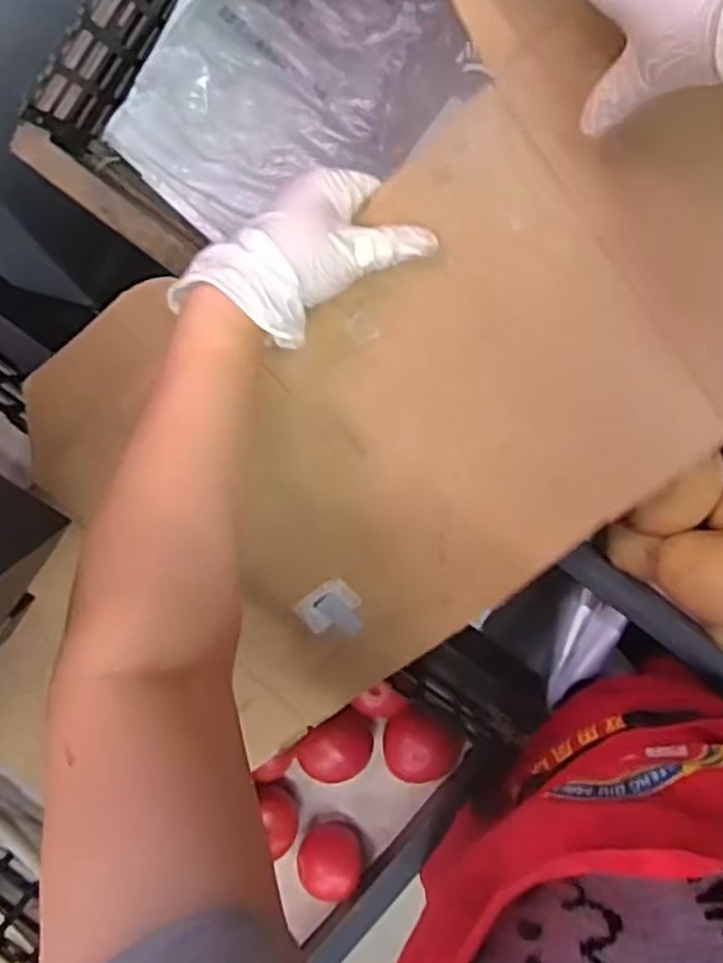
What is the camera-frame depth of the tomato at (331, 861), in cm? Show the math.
Edges: (331, 818), (331, 904)
Physical span across the line of sight ≈ 7.9 cm
Span in pixels = 904 - 818 = 86 px
Focal length ≈ 770 px
Distance = focal length * physical span / span in pixels = 770 * 7.9 / 86 = 70.7 cm
